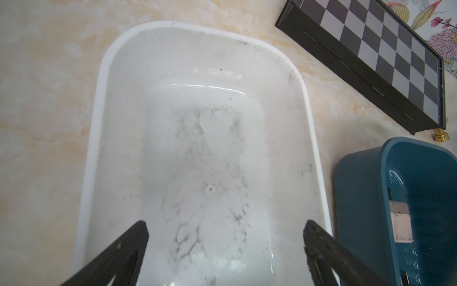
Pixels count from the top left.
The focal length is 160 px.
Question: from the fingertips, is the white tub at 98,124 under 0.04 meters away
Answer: No.

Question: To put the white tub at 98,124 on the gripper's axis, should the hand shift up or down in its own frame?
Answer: Up.

